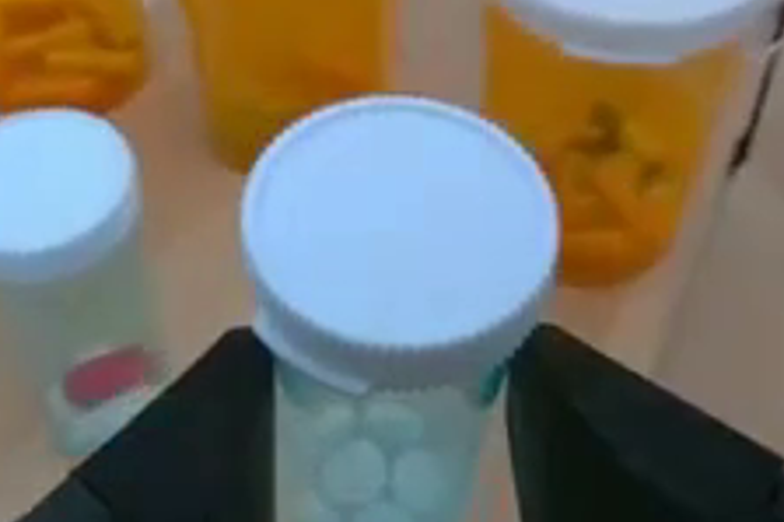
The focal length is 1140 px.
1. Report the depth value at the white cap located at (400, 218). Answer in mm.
~95 mm
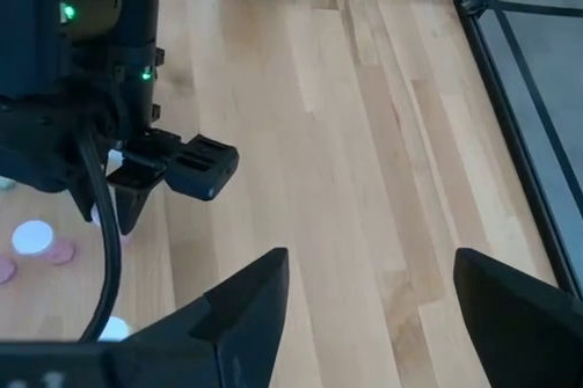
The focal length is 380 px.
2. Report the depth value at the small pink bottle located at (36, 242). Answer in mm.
~287 mm
